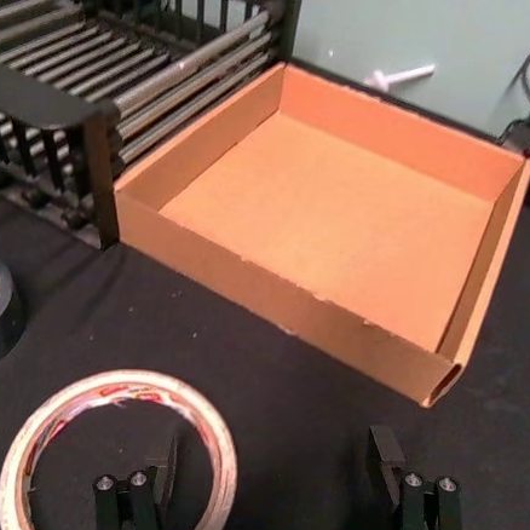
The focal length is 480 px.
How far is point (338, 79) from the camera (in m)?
0.460
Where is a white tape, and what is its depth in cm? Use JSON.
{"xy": [109, 387], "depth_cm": 21.9}
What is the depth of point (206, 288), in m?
0.270
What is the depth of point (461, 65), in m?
0.411
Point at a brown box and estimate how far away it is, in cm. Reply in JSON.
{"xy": [345, 217], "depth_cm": 32.3}
